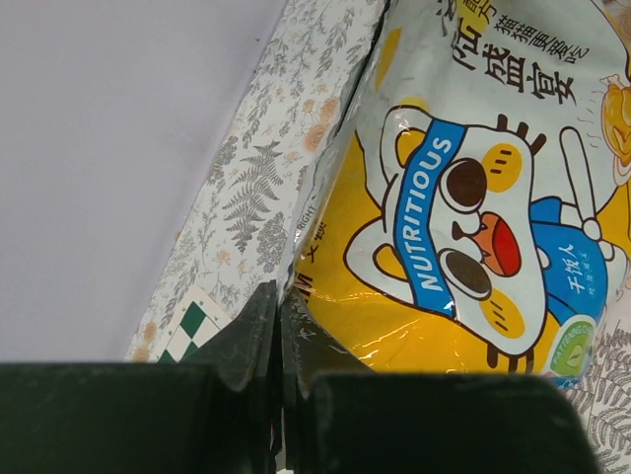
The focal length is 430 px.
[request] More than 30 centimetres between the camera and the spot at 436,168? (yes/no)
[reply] No
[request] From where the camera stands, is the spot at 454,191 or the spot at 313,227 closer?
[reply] The spot at 313,227
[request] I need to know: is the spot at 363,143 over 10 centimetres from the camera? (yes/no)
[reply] Yes
